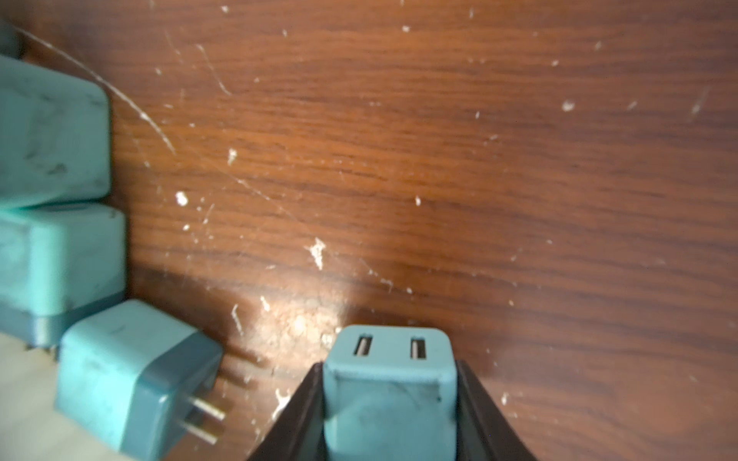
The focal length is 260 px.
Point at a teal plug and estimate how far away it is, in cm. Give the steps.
Location: (388, 367)
Opposite edges: (323, 393), (456, 393)
Size in the image = 456 - 323 = 133 px
Actual size ≈ 3.8 cm
Depth = focal length · actual size / size in the image = 260 · 3.8 / 133 = 7.4 cm
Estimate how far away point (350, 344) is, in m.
0.084
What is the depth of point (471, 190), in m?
0.087
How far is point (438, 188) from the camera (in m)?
0.088
